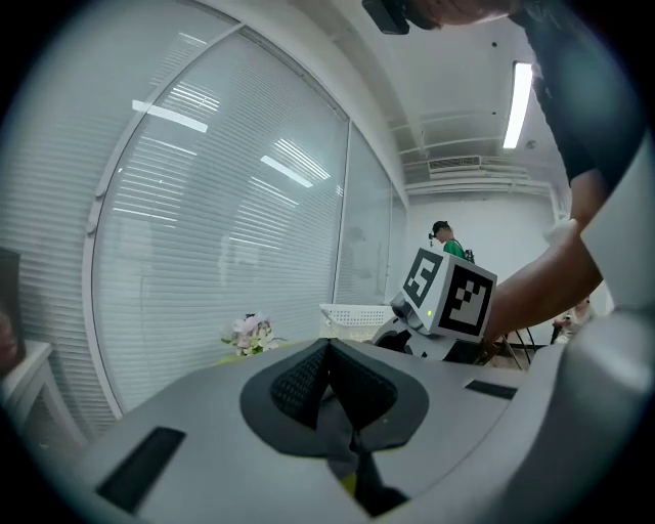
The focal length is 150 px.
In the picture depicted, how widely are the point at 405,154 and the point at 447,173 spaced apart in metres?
0.799

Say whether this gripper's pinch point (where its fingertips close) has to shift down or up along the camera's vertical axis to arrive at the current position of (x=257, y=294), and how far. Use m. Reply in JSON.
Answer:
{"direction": "down", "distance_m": 0.075}

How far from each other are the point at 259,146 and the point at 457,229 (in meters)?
3.041

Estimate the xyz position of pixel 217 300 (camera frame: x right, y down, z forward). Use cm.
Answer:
(-39.2, 13.1, 47.0)

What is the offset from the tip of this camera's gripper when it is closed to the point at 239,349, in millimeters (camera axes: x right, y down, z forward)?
(-243, 176, 237)

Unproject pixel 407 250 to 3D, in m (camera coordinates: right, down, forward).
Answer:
(1.458, -0.240, 2.655)

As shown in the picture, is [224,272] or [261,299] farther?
[261,299]

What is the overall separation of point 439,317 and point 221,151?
0.718 metres

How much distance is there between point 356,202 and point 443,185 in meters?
2.059

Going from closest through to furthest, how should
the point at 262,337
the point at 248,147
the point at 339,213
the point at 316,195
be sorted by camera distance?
the point at 262,337, the point at 248,147, the point at 316,195, the point at 339,213

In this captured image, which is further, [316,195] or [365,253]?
[365,253]

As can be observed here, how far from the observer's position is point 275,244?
2.163 ft

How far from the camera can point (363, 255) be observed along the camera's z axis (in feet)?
4.215

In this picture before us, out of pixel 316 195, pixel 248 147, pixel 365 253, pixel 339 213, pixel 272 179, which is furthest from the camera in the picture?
pixel 365 253

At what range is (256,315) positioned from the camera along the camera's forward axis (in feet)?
1.370

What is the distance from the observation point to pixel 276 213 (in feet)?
2.125

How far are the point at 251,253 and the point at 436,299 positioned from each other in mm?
609

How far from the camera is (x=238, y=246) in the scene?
20.74 inches

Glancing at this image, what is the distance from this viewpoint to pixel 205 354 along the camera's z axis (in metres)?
0.420

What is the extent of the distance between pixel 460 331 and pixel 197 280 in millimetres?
619

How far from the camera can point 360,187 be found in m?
1.194

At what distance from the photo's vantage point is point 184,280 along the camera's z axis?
0.381m

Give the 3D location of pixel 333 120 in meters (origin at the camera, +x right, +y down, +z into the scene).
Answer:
(0.033, -1.038, 0.882)

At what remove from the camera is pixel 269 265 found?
642 mm

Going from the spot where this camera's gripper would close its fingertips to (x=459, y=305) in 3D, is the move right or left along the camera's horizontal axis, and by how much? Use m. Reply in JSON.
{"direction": "right", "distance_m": 0.091}

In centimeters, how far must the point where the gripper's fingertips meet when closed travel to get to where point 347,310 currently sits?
53.5
